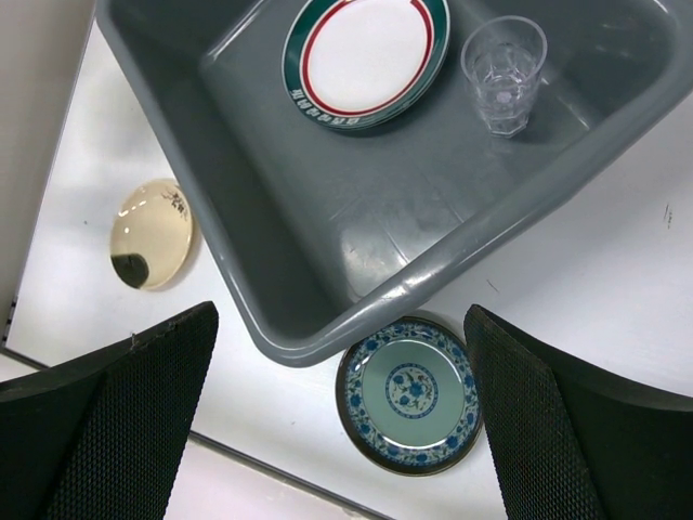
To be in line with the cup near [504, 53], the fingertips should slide 12.9 cm right.
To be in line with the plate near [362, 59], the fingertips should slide 1.0 cm right.
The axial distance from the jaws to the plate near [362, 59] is 40.9 cm.
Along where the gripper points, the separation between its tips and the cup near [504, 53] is 28.0 cm.
